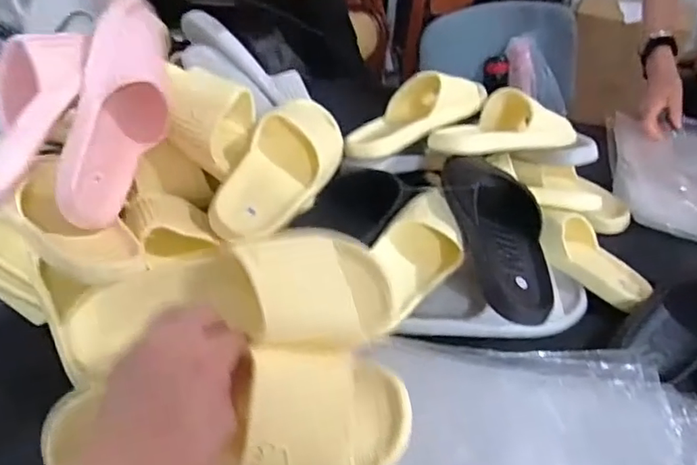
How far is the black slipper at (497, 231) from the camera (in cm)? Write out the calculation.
Edges: (476, 157), (534, 326)
Real span parallel to the image plane: about 21.0 cm
Apparent span = sqrt((534 - 476)^2 + (326 - 157)^2) = 179 px
Focal length: about 530 px
Depth = focal length * real span / apparent span = 530 * 21.0 / 179 = 62.2 cm
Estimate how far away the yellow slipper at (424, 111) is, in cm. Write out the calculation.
Edges: (344, 154), (481, 85)
Real span parallel to the image plane: about 21.7 cm
Apparent span = sqrt((481 - 344)^2 + (154 - 85)^2) = 153 px
Depth = focal length * real span / apparent span = 530 * 21.7 / 153 = 75.2 cm
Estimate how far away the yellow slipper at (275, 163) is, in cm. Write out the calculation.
Edges: (313, 102), (230, 242)
Real span parallel to the image plane: about 19.6 cm
Apparent span = sqrt((313 - 230)^2 + (242 - 102)^2) = 163 px
Depth = focal length * real span / apparent span = 530 * 19.6 / 163 = 63.7 cm
